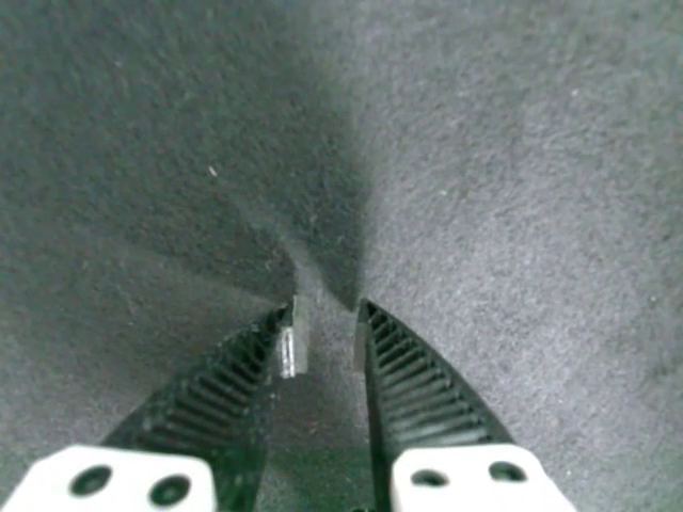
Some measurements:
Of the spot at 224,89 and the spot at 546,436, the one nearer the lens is the spot at 224,89.
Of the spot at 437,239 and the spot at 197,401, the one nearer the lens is the spot at 197,401.
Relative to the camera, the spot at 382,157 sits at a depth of 109 mm.
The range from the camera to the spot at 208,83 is 102 mm.
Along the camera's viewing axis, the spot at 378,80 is 102 mm out.
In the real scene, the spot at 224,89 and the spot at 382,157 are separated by 37 mm, point to point.
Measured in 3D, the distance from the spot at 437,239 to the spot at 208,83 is 63 mm.
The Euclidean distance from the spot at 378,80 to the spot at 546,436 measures 114 mm.
